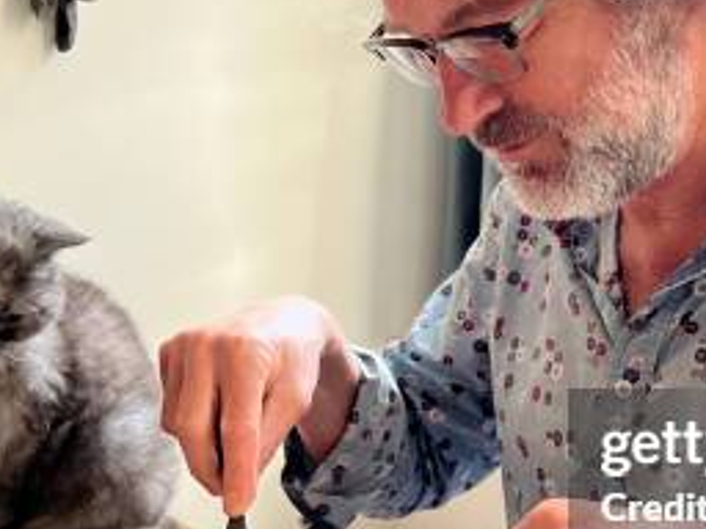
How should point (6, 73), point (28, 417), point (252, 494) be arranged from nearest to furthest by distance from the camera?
point (252, 494) < point (28, 417) < point (6, 73)

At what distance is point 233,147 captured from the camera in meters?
2.46

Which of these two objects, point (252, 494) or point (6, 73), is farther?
point (6, 73)

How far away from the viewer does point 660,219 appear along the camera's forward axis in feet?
3.27

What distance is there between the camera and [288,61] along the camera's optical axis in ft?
8.24

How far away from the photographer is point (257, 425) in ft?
3.02

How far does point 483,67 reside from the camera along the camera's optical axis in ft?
2.95

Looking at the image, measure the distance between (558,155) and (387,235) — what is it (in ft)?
5.61

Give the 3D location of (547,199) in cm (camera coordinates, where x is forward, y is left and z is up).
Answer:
(93, -15, 5)

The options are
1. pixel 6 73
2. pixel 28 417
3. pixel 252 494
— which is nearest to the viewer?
pixel 252 494

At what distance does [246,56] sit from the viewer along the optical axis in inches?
96.9

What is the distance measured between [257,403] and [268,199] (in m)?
1.59

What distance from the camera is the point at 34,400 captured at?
1086mm

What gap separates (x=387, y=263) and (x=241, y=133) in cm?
42

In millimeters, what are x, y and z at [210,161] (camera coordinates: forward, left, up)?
(2439, 278, 203)

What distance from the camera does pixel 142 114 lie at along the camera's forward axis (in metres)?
2.36

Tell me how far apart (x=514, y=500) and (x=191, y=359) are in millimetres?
338

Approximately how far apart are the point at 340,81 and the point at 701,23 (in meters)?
1.67

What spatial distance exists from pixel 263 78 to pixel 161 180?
0.30 m

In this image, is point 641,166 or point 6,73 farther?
point 6,73

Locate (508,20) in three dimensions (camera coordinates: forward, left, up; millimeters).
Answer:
(874, -111, 174)

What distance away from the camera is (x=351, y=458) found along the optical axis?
112cm

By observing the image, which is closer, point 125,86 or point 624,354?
point 624,354
